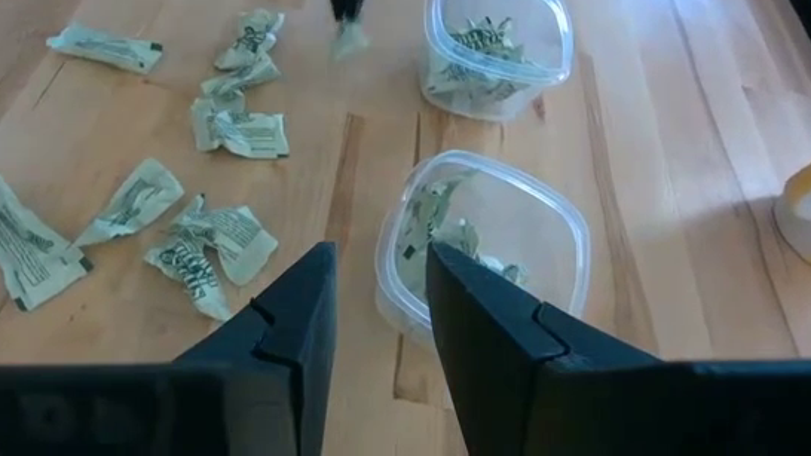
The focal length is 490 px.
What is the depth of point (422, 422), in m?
0.217
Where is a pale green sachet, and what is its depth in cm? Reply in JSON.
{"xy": [132, 54], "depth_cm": 27.6}
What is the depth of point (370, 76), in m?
0.315
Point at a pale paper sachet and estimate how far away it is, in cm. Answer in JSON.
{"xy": [43, 263], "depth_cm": 21.6}
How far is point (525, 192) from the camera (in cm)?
22.6
